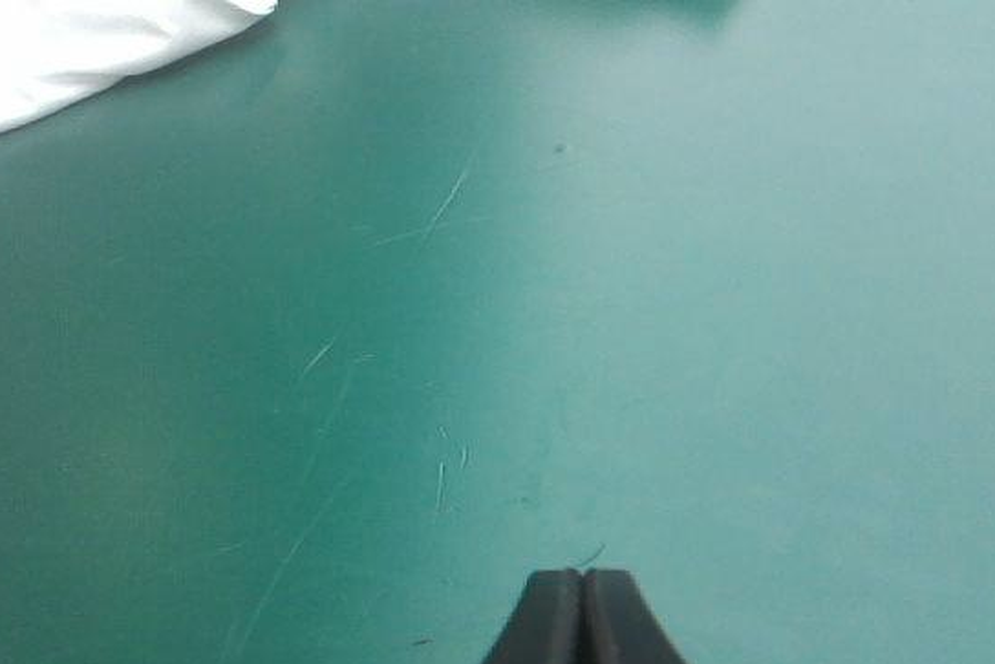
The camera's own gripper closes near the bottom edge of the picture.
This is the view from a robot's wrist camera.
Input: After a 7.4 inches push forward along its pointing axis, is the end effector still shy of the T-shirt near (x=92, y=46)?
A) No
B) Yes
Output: B)
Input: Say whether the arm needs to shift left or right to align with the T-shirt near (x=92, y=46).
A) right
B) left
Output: B)
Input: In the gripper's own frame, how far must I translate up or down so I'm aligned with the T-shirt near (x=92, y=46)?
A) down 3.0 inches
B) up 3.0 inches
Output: B)
